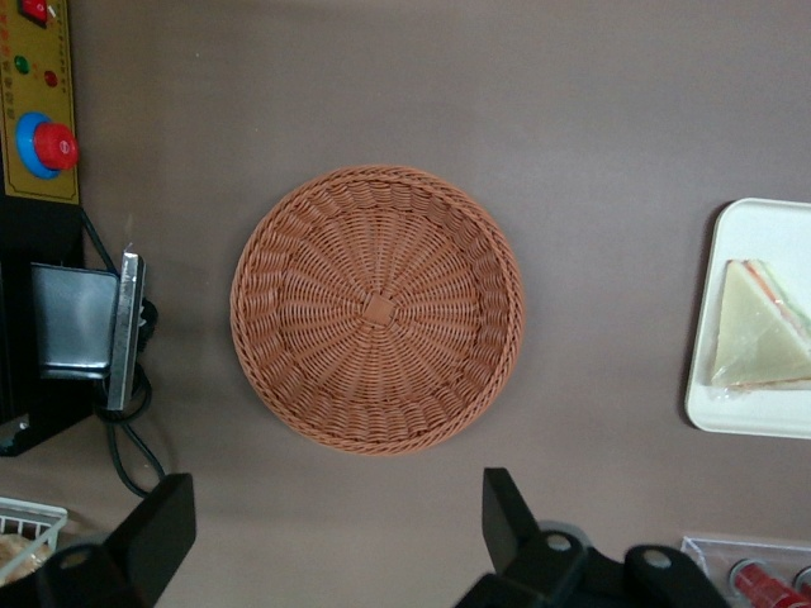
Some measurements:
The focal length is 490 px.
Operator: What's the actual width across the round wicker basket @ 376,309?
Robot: 28.9 centimeters.
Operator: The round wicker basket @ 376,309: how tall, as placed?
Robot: 6.1 centimeters.
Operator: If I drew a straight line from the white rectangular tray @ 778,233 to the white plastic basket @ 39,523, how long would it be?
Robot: 89.1 centimeters.
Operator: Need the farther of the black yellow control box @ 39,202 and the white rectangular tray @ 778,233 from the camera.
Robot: The white rectangular tray.
